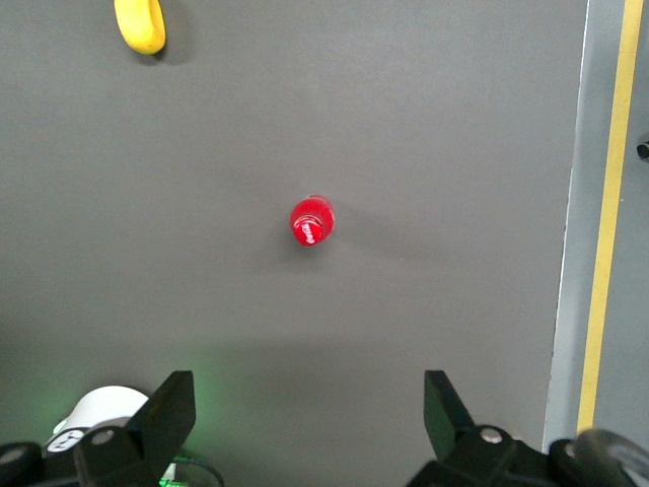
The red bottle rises 14.8 cm from the tabletop.
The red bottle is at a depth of 41.4 cm.
